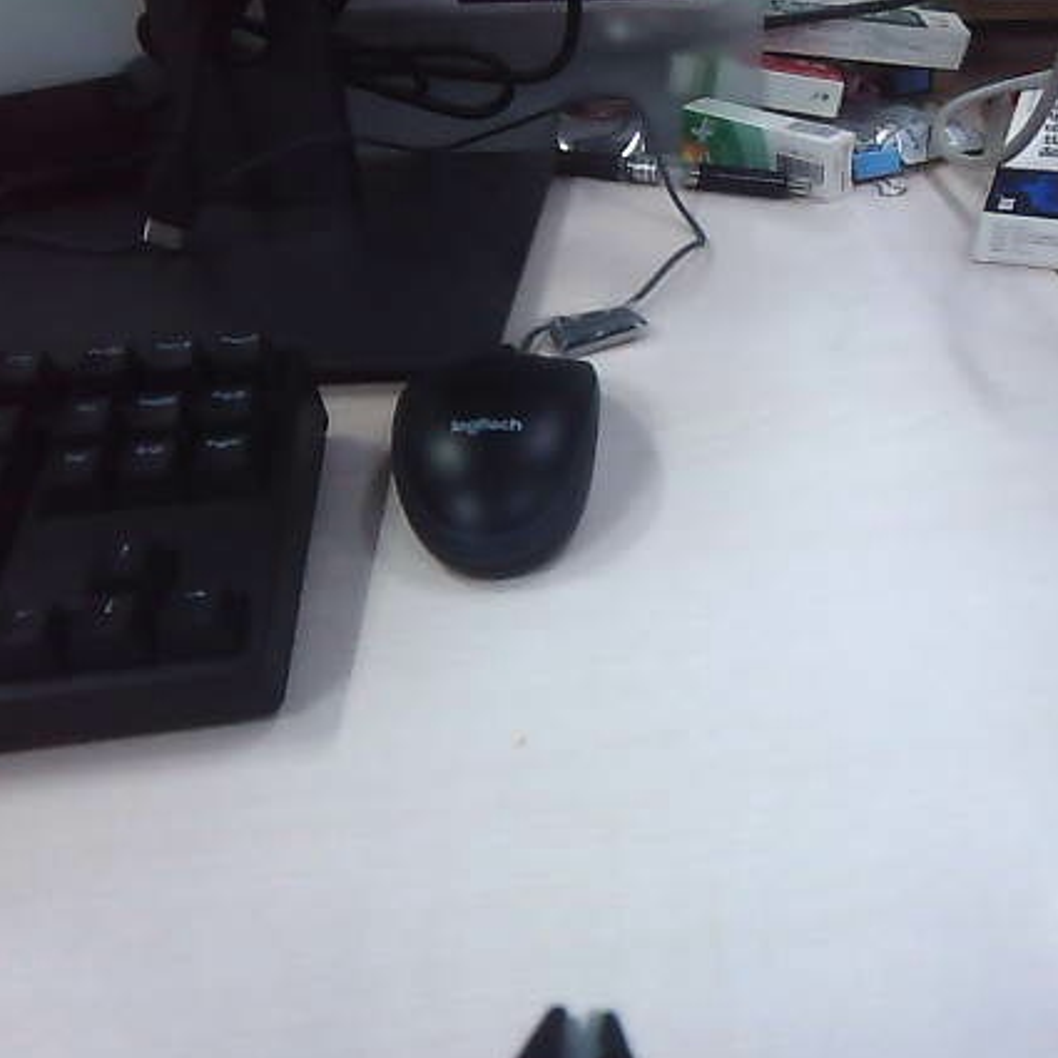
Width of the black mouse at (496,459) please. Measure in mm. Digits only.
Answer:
59
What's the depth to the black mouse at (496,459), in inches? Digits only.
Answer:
12.5
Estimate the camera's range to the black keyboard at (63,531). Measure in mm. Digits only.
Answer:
298
